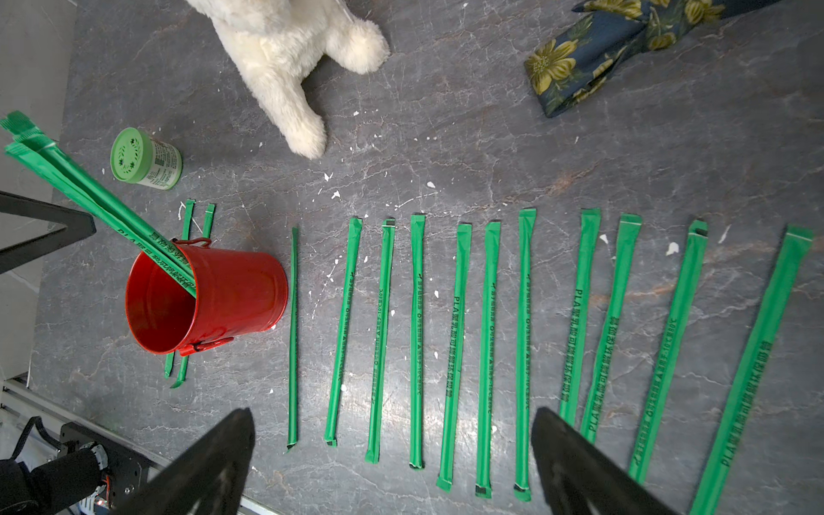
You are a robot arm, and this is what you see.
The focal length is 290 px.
(1) How should I move — left/right, up/down — so the gripper aims at the dark floral cloth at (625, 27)?
Solution: right 0.175 meters, up 0.137 meters
(2) What forward distance along the tool axis separates the fingertips from the dark floral cloth?
Solution: about 0.214 meters
